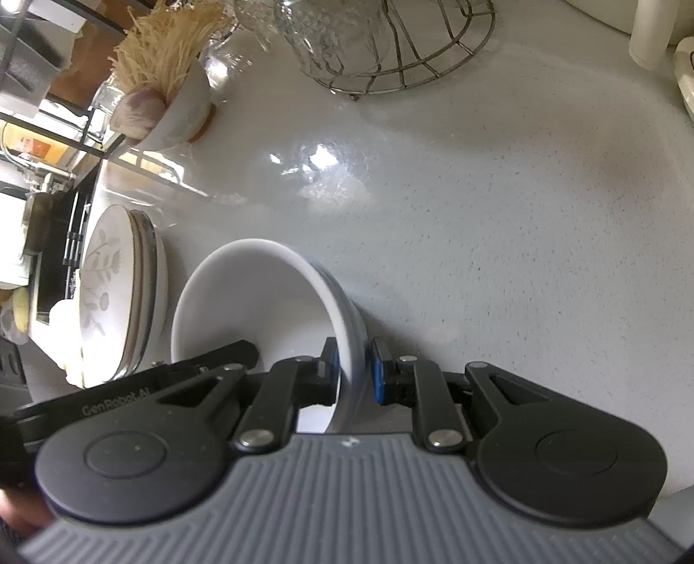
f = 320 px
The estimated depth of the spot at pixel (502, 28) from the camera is 6.8 inches.
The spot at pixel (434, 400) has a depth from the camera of 2.8 inches.
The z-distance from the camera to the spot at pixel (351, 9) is 5.5 inches.
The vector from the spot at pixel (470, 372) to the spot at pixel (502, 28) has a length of 9.6 inches.
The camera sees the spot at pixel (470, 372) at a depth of 3.4 inches.
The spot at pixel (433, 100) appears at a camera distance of 7.5 inches.
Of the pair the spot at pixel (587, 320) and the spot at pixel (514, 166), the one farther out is the spot at pixel (514, 166).
